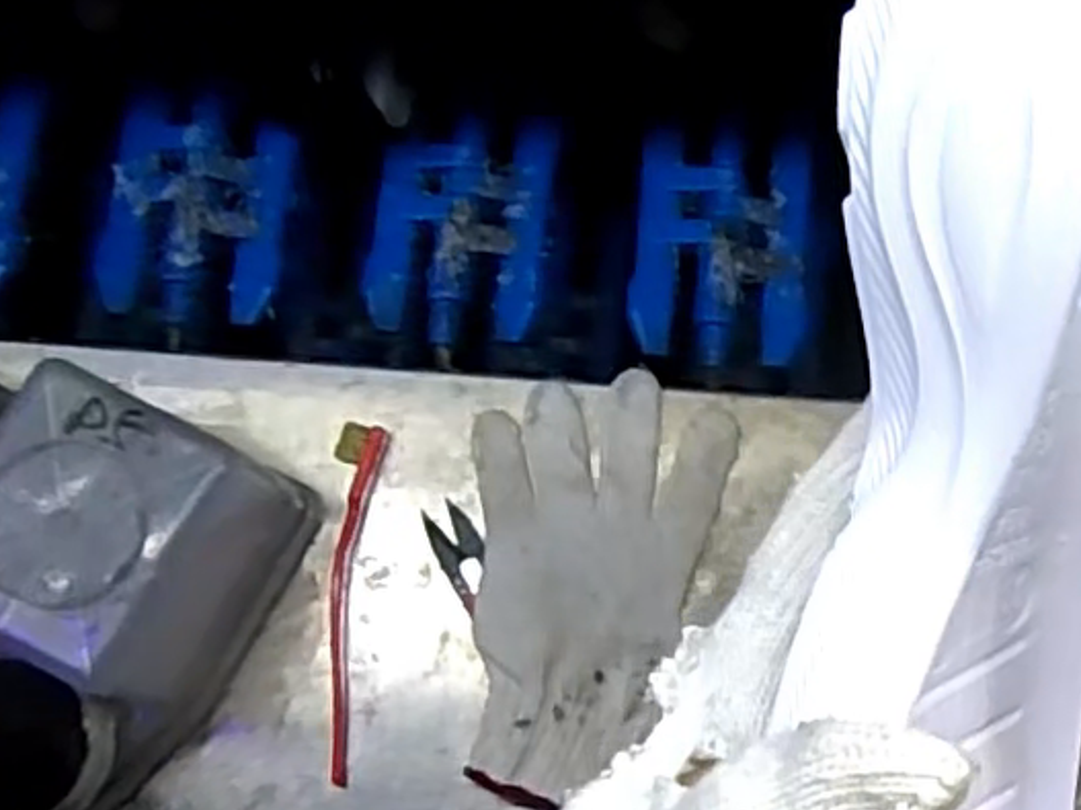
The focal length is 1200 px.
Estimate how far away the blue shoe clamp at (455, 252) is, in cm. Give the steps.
Edge pixels: (455, 130), (455, 362)
Real size across the view ≈ 12.3 cm
Apparent size = 362 - 130 = 232 px
Distance = focal length * real size / apparent size = 1200 * 12.3 / 232 = 63.6 cm
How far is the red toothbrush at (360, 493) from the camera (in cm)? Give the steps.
Edge pixels: (374, 426), (331, 784)
Real size across the view ≈ 16.8 cm
Apparent size = sqrt((374 - 331)^2 + (784 - 426)^2) = 361 px
Distance = focal length * real size / apparent size = 1200 * 16.8 / 361 = 55.8 cm
